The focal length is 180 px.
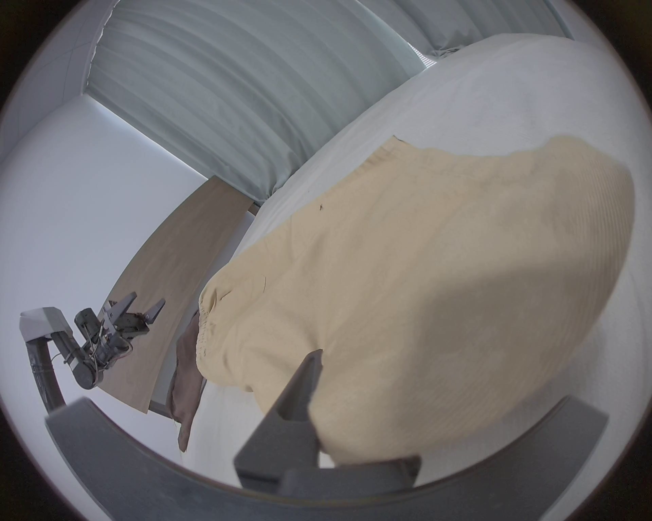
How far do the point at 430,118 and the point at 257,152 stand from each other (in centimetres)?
114.7

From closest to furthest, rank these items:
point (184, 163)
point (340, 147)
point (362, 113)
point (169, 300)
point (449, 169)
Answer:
point (449, 169), point (340, 147), point (169, 300), point (362, 113), point (184, 163)

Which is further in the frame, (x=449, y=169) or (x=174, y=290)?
(x=174, y=290)

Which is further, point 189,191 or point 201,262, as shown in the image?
point 189,191

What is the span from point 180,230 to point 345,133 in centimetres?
104.2

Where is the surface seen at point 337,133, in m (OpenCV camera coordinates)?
(0.075, -0.758, 0.906)

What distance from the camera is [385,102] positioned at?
508 millimetres

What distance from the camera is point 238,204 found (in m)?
1.200

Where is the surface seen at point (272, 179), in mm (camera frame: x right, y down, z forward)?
(-377, -591, 1174)

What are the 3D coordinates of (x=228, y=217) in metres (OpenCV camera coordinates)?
(-0.668, -0.302, 1.113)

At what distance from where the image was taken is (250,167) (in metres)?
1.106

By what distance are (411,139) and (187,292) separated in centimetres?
107.0

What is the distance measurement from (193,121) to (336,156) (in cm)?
117.1

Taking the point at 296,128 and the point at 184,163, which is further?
the point at 184,163

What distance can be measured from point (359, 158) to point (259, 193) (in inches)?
45.62

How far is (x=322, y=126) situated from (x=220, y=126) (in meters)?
0.678

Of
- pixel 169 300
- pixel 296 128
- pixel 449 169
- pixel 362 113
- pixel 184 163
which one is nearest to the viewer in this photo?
pixel 449 169

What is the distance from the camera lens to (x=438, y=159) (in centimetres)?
13.5

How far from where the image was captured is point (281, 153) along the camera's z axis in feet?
3.322

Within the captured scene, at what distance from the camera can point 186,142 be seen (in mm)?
917

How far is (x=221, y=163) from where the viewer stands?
3.570 ft

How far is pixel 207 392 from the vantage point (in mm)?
263

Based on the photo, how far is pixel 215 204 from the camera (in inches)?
42.34
